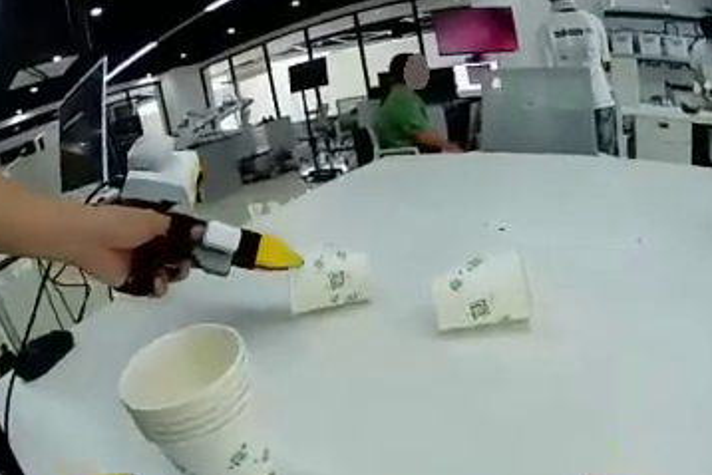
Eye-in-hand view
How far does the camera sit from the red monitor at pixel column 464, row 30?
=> 255 cm.
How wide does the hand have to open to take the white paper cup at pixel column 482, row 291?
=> 8 cm.
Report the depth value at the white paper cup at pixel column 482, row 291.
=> 33 cm.
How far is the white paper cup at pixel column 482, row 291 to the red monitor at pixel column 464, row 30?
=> 296 cm.
